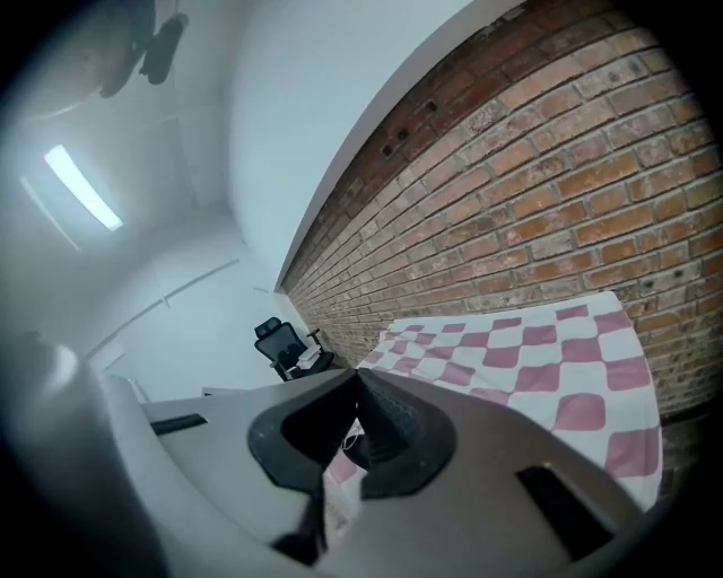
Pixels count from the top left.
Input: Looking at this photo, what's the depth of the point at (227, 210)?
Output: 2119 mm
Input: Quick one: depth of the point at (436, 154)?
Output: 381 mm
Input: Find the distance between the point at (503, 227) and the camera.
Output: 359 mm
